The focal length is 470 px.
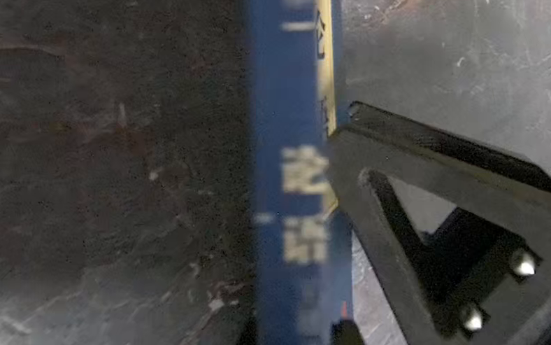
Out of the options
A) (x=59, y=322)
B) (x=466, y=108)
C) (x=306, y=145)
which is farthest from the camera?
(x=466, y=108)

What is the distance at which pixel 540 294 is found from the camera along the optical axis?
129 millimetres

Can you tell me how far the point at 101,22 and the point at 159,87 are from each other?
0.02m

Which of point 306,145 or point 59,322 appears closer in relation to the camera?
point 306,145

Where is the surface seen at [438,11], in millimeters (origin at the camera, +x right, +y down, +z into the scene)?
(84, -78, 228)

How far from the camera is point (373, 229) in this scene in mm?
150

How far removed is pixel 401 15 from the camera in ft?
0.68

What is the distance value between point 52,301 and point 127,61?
61 millimetres

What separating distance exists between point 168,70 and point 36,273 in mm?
60

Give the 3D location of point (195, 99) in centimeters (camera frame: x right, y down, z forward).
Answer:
(-2.5, -2.2, 14.6)

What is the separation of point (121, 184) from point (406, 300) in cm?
9.0

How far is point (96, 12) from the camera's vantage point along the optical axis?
0.12m

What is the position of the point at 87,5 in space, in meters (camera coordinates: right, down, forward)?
(-0.050, -0.042, 0.121)

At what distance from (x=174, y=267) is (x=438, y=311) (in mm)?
81

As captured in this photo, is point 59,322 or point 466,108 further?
point 466,108

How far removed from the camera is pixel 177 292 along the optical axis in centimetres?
15.5

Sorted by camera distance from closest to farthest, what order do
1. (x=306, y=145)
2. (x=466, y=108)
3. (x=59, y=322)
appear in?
(x=306, y=145) < (x=59, y=322) < (x=466, y=108)

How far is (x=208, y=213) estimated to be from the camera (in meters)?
0.16

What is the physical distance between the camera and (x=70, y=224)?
130mm

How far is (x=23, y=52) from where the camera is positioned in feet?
0.37

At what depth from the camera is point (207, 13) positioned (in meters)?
0.14

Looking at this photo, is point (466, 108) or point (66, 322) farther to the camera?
point (466, 108)

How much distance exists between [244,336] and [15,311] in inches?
2.63
